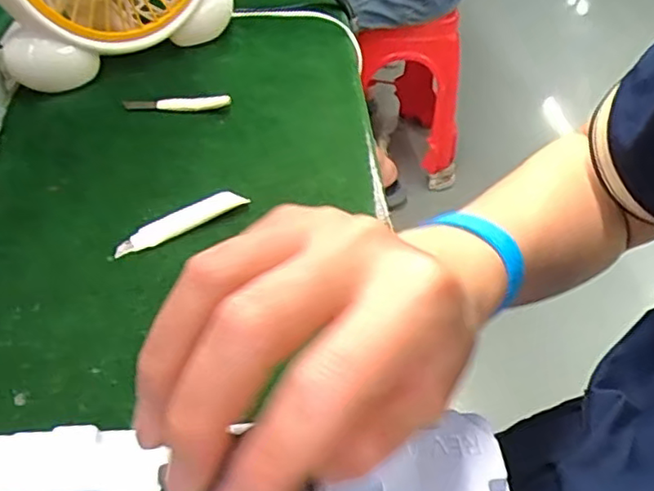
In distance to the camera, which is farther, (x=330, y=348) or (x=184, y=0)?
(x=184, y=0)

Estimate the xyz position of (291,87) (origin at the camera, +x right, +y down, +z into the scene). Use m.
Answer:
(-0.031, -0.139, 0.549)

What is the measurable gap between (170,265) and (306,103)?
0.705ft

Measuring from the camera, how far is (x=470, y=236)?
28.1 centimetres

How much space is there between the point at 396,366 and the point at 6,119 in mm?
441

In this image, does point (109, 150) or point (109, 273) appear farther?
point (109, 150)

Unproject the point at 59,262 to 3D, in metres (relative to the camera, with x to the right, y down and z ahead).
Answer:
(-0.166, 0.010, 0.388)

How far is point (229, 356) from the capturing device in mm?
154

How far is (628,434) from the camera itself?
31.4cm

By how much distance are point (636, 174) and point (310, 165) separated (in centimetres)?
23.1

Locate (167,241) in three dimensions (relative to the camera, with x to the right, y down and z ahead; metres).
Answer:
(-0.103, -0.003, 0.404)

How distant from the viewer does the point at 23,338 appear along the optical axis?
34.8 centimetres

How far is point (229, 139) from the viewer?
489 mm

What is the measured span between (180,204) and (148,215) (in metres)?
0.024

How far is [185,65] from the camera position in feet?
1.874

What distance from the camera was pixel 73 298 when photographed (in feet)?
1.210

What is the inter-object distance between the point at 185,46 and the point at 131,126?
136 millimetres

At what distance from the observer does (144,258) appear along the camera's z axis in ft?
1.294

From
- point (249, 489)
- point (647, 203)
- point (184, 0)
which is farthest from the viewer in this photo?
point (184, 0)

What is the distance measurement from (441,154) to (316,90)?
1.132 metres

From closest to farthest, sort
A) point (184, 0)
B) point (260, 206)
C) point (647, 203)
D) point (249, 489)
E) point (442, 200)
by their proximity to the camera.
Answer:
point (249, 489) → point (647, 203) → point (260, 206) → point (184, 0) → point (442, 200)

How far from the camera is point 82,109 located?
50.7cm

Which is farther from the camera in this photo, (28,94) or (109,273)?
(28,94)
